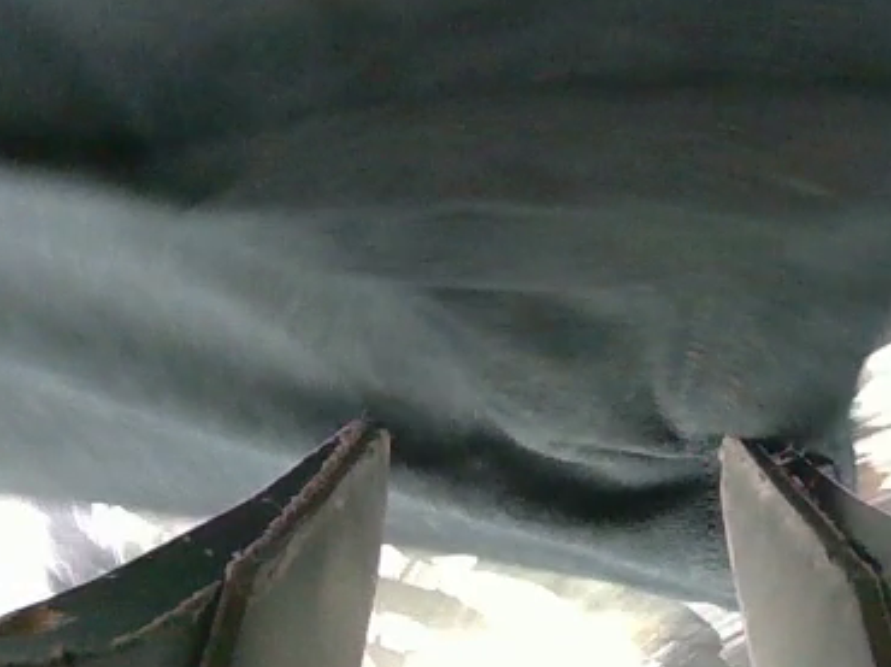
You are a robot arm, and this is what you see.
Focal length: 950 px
(1) I want to know the distance between the gripper fingertips and the black fabric at (518, 102).
Solution: 0.059 metres
